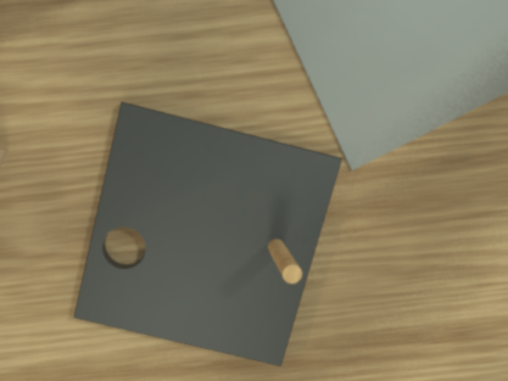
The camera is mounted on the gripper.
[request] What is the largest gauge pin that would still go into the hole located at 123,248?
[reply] 1.8 cm
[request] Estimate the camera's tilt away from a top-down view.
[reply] 9°
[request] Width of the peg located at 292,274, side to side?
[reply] 0.7 cm
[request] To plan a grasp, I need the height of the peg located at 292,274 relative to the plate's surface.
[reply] 4.6 cm
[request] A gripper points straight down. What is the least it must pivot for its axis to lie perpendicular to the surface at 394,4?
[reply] 0°
